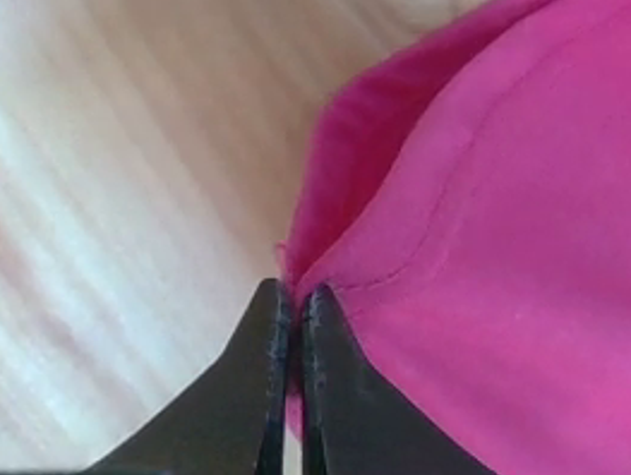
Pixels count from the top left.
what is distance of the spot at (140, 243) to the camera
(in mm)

Around 233 millimetres.

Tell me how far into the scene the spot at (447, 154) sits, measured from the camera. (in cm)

Around 24 centimetres.

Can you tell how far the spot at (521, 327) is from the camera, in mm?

Around 264 millimetres.

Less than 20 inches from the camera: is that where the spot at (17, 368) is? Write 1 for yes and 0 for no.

1

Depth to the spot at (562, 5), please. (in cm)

Around 24 centimetres.

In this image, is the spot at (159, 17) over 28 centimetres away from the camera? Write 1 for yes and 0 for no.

0

